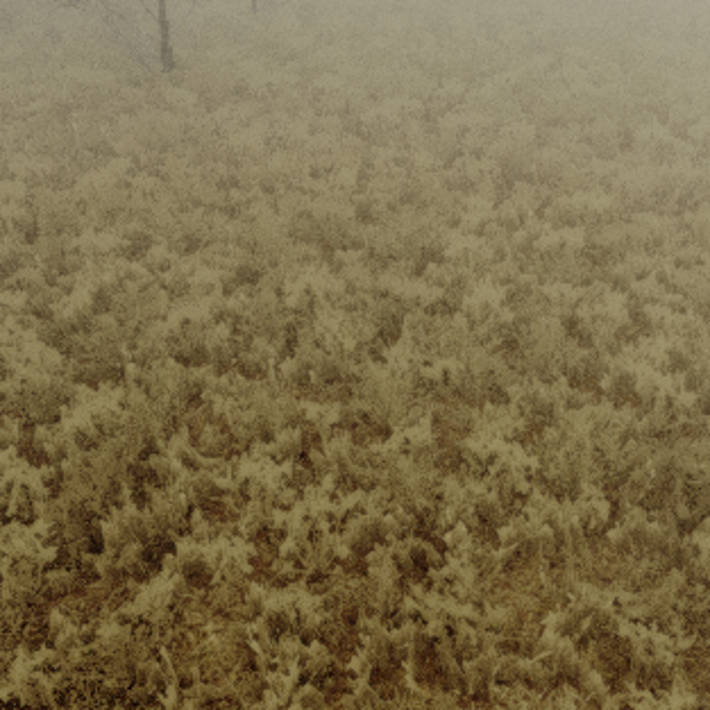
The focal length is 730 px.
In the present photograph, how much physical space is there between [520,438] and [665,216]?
4.30 meters

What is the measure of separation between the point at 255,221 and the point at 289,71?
6158 mm

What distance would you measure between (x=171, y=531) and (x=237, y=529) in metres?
0.47

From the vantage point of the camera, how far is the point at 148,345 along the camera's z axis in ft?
24.0

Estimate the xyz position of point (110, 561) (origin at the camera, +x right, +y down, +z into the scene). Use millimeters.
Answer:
(-1665, 1410, 5539)

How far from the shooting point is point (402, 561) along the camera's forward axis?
513 centimetres

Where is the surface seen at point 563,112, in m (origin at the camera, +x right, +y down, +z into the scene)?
(3.42, -3.98, 11.20)

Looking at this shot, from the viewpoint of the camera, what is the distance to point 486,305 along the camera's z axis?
293 inches

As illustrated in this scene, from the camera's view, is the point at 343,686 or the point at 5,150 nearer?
the point at 343,686

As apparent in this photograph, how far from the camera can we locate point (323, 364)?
706cm

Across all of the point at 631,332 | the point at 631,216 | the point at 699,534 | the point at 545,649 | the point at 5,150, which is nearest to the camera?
the point at 545,649

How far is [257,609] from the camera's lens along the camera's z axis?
16.9 feet

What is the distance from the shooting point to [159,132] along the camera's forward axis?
36.0 feet

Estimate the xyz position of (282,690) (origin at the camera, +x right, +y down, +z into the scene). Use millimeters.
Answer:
(-384, 1931, 4542)

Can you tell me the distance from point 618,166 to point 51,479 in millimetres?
7994

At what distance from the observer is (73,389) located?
689 centimetres

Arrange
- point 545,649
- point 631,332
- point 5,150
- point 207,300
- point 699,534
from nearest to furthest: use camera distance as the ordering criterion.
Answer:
point 545,649 → point 699,534 → point 631,332 → point 207,300 → point 5,150

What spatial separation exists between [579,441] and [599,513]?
56cm

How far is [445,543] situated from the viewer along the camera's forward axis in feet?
18.4

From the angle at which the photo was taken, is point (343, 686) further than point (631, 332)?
No

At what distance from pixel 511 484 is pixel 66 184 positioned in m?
7.87

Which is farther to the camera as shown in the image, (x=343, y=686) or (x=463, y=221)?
(x=463, y=221)

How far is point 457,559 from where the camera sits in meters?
5.02
